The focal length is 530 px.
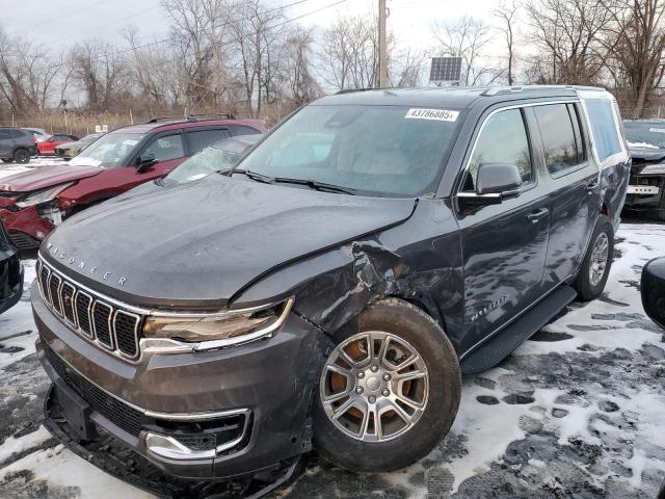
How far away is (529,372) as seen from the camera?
146 inches

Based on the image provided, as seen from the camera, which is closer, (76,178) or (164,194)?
(164,194)

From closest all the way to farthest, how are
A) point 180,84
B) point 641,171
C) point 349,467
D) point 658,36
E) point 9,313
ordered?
point 349,467 → point 9,313 → point 641,171 → point 658,36 → point 180,84

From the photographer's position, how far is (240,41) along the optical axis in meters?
45.8

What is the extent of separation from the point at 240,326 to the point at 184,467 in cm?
57

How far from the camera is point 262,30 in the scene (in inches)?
1756

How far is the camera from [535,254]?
360 centimetres

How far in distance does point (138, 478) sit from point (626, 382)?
312cm

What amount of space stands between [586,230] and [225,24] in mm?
42784

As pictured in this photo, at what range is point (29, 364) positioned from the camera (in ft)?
12.7

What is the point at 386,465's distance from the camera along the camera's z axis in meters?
2.49

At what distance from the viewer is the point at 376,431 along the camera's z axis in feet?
8.21

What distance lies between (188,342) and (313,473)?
3.68 ft

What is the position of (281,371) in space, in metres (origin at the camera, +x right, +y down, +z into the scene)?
(-0.20, 0.47, 2.04)

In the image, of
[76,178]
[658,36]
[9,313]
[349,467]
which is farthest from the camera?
[658,36]

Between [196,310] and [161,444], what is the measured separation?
0.55 m

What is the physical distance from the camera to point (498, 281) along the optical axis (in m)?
3.21

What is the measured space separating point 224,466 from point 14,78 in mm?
68581

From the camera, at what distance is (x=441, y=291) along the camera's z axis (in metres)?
2.73

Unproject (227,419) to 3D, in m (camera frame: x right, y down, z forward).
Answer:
(-0.41, 0.65, 2.04)

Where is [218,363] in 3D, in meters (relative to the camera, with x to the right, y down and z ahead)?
(-0.42, 0.42, 1.97)

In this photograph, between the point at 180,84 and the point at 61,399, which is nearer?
the point at 61,399
